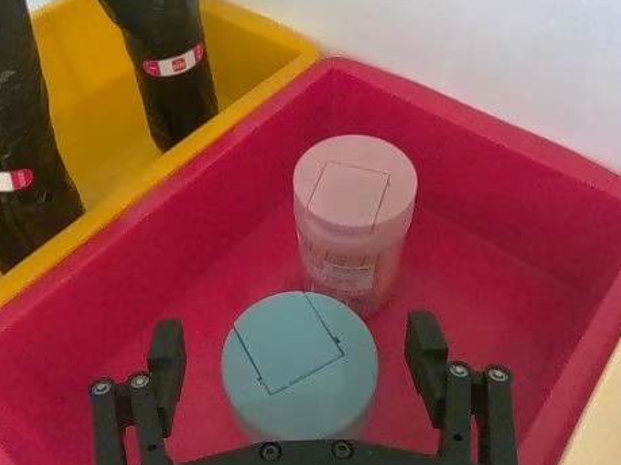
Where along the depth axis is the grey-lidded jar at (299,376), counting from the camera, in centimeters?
16.3cm

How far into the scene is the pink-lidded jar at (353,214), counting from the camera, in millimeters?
202mm

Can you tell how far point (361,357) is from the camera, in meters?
0.166m

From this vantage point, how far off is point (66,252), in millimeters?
206mm

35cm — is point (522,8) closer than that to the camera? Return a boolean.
True

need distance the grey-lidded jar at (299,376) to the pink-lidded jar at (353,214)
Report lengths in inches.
2.6in

